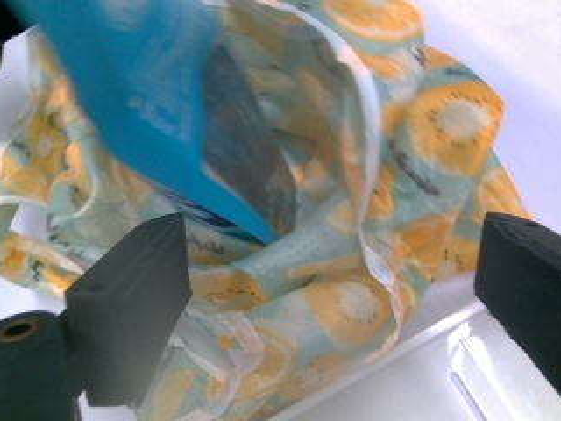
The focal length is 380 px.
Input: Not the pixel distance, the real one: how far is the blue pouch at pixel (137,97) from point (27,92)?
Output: about 326 millimeters
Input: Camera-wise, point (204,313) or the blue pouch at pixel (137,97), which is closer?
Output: the blue pouch at pixel (137,97)
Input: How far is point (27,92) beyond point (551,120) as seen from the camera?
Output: about 114 millimeters
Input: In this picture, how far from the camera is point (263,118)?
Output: about 180 millimeters
